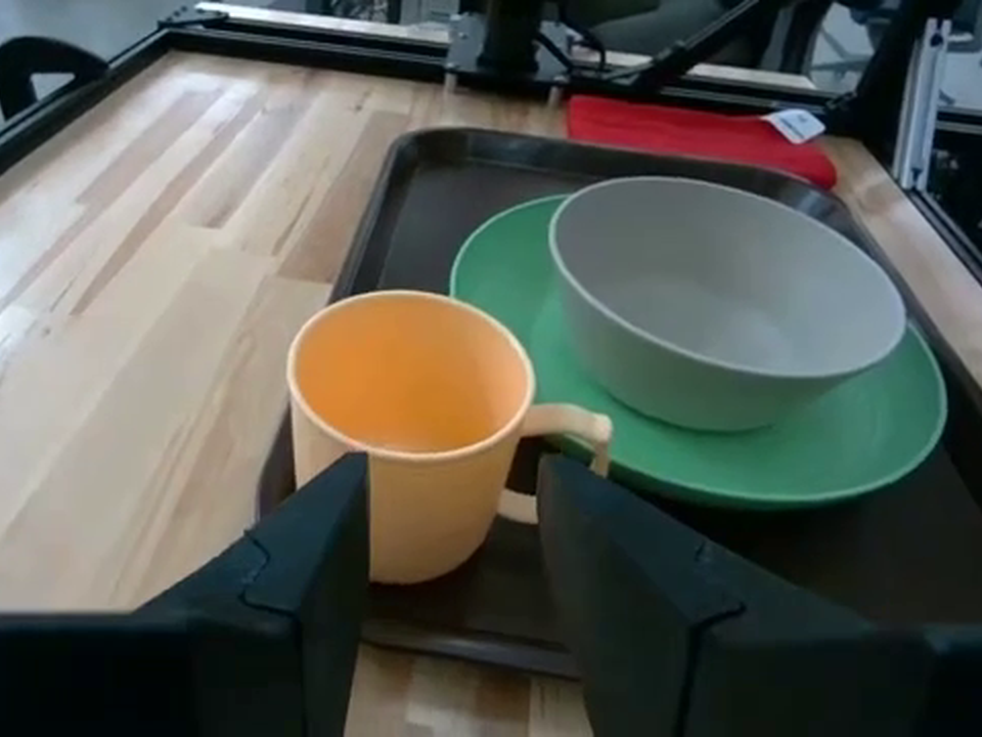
### Given the plate seen at (841, 449), is the cup seen at (410, 375) left or right of it in the image? Return JSON.
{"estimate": "left"}

### Would 8 centimetres of travel straight ahead put the fingertips further forward than the cup seen at (410, 375)? Return JSON.
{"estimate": false}

